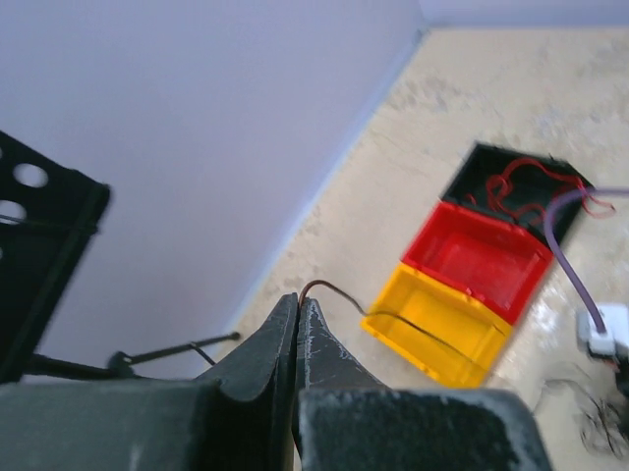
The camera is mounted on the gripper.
- measured depth of the spot at pixel [595, 186]: 58.6 centimeters
- true distance the yellow bin at [442, 335] to the spot at pixel [120, 56]: 63.9 centimeters
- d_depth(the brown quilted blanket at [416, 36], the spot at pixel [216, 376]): not visible
- the spot at pixel [28, 54] z distance from camera: 48.3 centimeters
